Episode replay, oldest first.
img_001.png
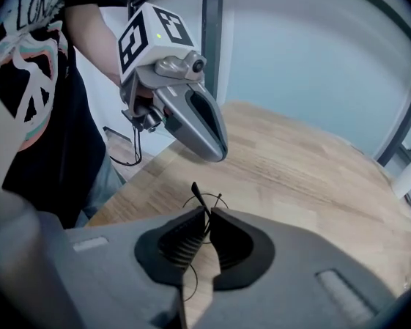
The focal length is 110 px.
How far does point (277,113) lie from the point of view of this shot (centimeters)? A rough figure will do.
Measured from the camera, point (277,113) is 40 cm away.
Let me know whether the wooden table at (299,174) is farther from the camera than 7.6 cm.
Yes.
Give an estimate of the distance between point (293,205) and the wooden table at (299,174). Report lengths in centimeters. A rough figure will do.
A straight line from point (293,205) to the wooden table at (299,174) would be 8 cm long.
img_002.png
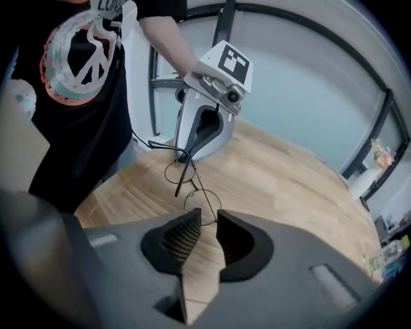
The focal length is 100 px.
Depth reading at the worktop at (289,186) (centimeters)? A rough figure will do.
The camera sees the worktop at (289,186) at a depth of 19 cm.
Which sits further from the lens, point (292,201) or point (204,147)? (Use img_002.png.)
Of point (204,147) and point (292,201), the more distant from the viewpoint is point (292,201).
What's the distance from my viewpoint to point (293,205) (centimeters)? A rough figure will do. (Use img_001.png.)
The depth of point (293,205) is 14 cm.
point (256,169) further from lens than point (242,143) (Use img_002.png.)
No.
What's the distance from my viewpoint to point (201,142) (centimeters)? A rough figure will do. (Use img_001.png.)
Seen from the camera, point (201,142) lies at a depth of 12 cm.
